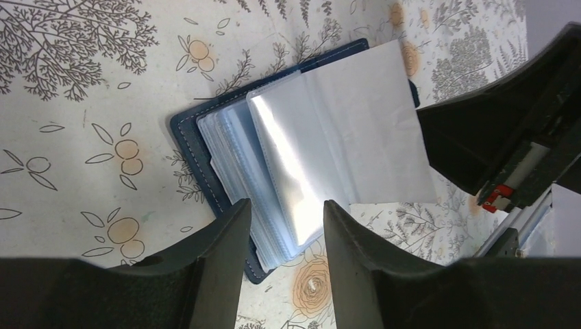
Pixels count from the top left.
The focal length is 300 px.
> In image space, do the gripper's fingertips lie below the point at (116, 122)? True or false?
True.
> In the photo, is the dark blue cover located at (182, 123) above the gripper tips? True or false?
True.
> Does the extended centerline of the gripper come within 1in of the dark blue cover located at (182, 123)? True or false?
False.
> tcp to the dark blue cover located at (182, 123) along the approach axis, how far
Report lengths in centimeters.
2.7cm.
